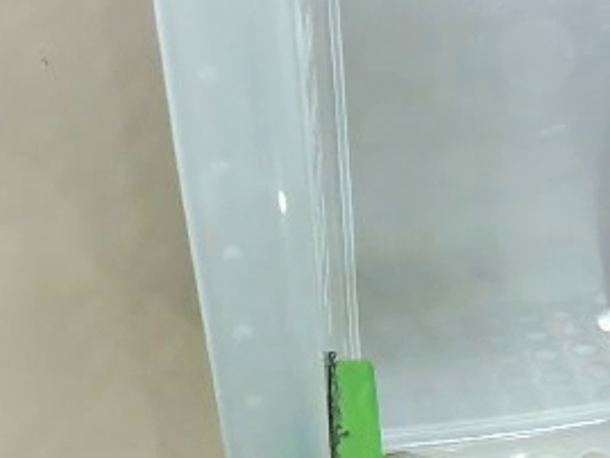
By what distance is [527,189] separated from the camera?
189mm

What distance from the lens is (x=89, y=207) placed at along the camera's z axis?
0.170 meters

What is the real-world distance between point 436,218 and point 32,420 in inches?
4.28

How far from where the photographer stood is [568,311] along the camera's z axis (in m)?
0.204

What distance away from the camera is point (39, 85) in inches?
6.20

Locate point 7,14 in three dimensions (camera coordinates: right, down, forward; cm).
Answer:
(-5.8, -4.2, 15.1)

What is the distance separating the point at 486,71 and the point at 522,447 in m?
0.102

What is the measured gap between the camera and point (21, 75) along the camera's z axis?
0.512ft

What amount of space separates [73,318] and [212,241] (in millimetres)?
104

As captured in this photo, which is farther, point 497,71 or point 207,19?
point 497,71

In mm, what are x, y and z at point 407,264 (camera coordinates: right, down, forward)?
(24, 8, 195)

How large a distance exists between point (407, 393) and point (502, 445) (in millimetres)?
31

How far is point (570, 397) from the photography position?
8.45 inches

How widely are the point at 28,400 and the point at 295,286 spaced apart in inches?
4.78

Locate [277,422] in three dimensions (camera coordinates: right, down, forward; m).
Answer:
(-0.003, 0.023, 0.096)

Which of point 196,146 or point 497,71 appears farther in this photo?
point 497,71

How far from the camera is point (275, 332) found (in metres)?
0.092

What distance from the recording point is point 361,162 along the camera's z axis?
0.599ft

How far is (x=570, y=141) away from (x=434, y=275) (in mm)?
45

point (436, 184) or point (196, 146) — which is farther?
point (436, 184)

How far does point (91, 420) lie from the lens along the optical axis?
0.632ft
